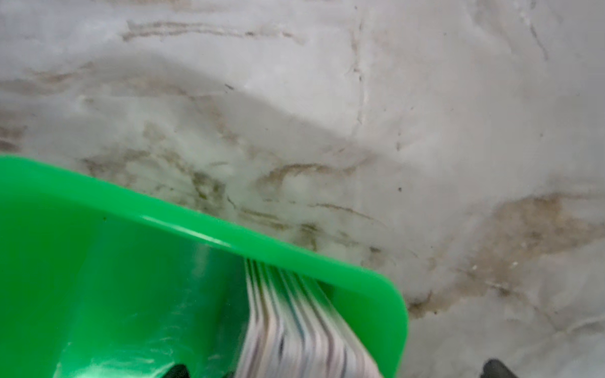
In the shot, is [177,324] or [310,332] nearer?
[310,332]

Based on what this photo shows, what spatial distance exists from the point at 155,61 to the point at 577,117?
0.144 meters

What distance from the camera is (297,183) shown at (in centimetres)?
11.4

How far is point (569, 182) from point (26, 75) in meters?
0.183

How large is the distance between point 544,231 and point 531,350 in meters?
0.039

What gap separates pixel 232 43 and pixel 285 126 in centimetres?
3.1

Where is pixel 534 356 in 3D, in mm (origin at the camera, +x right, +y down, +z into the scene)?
(81, 54, 111)

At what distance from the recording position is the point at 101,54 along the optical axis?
0.116 meters

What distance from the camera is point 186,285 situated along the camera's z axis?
0.376 feet

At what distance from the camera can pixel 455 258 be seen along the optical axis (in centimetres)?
11.2

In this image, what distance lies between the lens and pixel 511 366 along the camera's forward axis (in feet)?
0.364

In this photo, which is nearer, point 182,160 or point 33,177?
point 33,177

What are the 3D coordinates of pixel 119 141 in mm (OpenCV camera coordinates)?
(-58, -14, 116)

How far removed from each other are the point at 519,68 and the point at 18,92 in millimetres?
165

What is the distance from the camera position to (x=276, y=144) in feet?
0.374

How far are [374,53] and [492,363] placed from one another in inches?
3.68

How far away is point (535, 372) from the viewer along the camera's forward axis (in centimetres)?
11.1

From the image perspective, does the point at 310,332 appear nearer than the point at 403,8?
Yes

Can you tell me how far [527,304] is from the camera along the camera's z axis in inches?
4.35

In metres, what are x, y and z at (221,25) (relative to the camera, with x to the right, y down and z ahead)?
(-0.026, -0.050, 0.114)

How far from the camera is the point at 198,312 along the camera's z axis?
0.115 m
